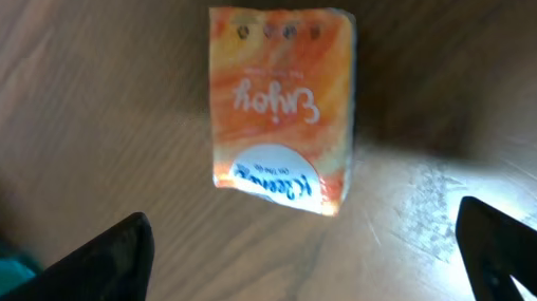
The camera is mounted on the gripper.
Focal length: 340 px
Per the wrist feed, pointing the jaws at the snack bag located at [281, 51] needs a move up.
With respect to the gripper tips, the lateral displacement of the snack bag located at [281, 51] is 0.4cm left.
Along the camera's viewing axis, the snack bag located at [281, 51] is 12.0cm out.
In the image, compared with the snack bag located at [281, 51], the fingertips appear lower.
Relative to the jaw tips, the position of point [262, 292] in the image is lower.
